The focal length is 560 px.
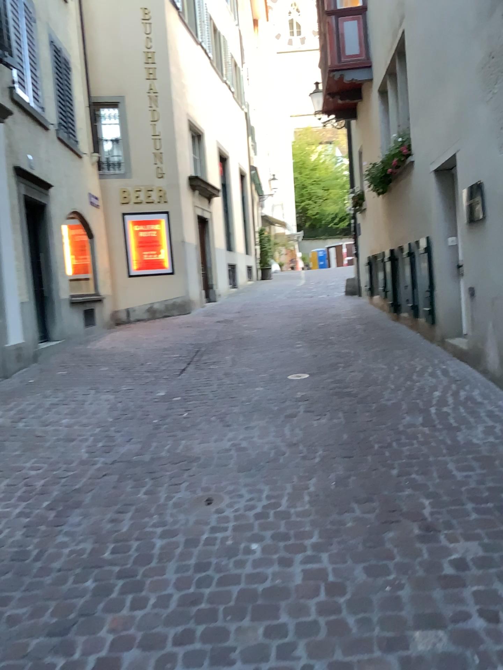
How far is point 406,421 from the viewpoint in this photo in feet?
12.7

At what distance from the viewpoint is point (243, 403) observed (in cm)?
475

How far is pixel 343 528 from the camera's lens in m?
2.50

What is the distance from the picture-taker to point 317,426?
3967 mm

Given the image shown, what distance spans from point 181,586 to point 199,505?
71 cm

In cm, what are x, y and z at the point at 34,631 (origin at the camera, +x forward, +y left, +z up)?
(204, 79, -111)

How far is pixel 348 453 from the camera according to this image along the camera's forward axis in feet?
11.2

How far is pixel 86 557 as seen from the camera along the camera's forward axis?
249 cm

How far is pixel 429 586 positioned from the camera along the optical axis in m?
2.04

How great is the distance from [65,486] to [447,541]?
84.3 inches

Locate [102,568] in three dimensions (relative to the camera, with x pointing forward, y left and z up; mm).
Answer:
(2393, 638, -1036)

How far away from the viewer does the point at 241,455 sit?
356 cm

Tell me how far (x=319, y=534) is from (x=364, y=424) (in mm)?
1530

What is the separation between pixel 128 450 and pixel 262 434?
3.05 ft

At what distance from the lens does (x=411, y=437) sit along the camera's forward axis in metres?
3.56

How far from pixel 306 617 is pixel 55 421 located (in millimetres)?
3121

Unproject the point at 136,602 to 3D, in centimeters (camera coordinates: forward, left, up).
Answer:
(213, 44, -105)
